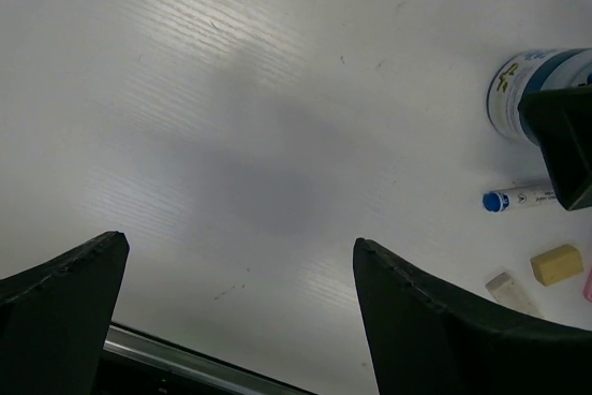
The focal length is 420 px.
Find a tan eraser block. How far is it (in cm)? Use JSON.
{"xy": [560, 263], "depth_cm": 33.2}
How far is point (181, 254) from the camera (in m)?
0.332
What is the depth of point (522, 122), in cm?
26.6
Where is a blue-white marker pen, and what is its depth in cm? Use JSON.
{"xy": [498, 201], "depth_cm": 31.3}
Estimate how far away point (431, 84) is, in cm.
29.8
